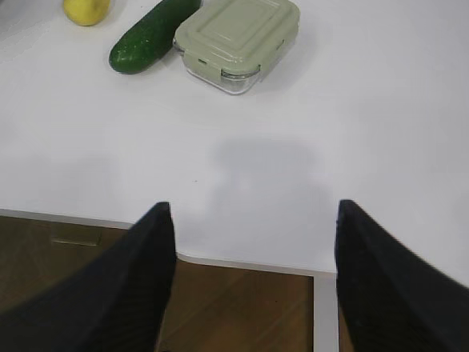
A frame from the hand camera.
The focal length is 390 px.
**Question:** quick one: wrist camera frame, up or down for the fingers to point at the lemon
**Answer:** Up.

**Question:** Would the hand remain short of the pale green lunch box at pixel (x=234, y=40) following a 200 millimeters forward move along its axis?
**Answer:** Yes.

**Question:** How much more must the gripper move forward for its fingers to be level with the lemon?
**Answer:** ~400 millimeters.

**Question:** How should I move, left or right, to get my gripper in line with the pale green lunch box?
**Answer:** Left.

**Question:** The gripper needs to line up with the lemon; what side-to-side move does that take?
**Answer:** Left 190 millimeters.

